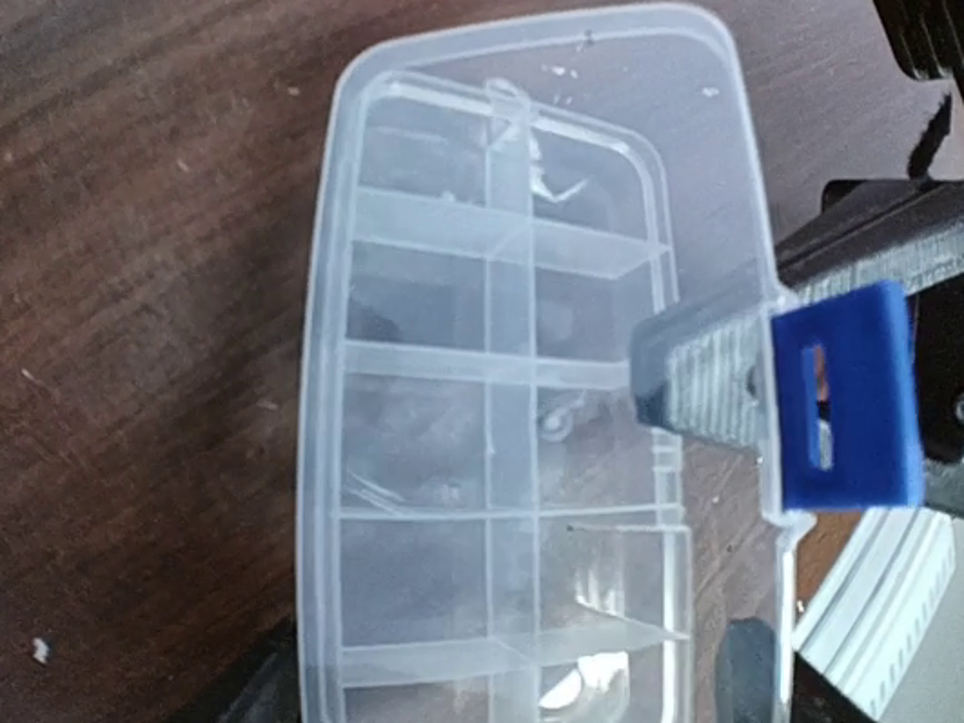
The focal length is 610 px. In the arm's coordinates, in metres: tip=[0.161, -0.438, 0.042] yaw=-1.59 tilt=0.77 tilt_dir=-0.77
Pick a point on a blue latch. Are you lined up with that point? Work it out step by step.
Blue latch: at (850, 338)
Going straight down, the gripper lands at: (470, 622)
Offset right in the image ≈ 0.018 m
Offset up in the image ≈ 0.050 m
Image right, in the arm's axes = (cos(yaw), sin(yaw)) = (cos(-1.59), sin(-1.59)) = (-0.019, -1.000)
Image up, in the arm's axes = (-sin(yaw), cos(yaw)) = (1.000, -0.019)
Move = offset right × image right + offset up × image up = 0.018 × (-0.019, -1.000) + 0.050 × (1.000, -0.019) = (0.050, -0.019) m
Target = tip + move = (0.161, -0.438) + (0.050, -0.019) = (0.211, -0.457) m
Length of the move = √(0.050² + (-0.019)²) = 0.053 m
Lined up (within 0.02 m)? 0.053 ≥ 0.02, so no
